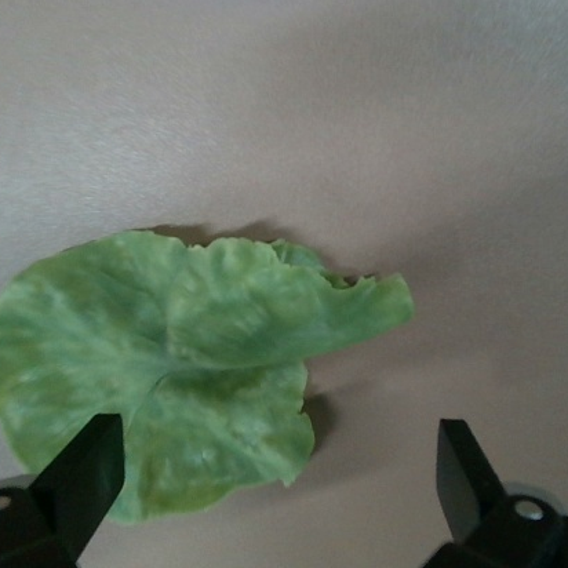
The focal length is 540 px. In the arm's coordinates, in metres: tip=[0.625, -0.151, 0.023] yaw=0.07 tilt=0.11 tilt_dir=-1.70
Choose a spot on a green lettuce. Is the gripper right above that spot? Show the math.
Green lettuce: at (171, 363)
Spot straight below the gripper: (285, 415)
Error right in the image: about -0.038 m
Error up in the image: about 0.019 m
Image right, in the arm's axes = (cos(yaw), sin(yaw)) = (cos(0.07), sin(0.07)) = (0.998, 0.070)
Image up, in the arm's axes = (-sin(yaw), cos(yaw)) = (-0.070, 0.998)
Move = error right * image right + error up * image up = -0.038 * (0.998, 0.070) + 0.019 * (-0.070, 0.998) = (-0.039, 0.016) m
New position = tip + move = (0.625, -0.151) + (-0.039, 0.016) = (0.586, -0.135) m
Distance to move = sqrt((-0.039)^2 + 0.016^2) = 0.042 m
Lined up (within 0.02 m)? 0.042 >= 0.02, so no
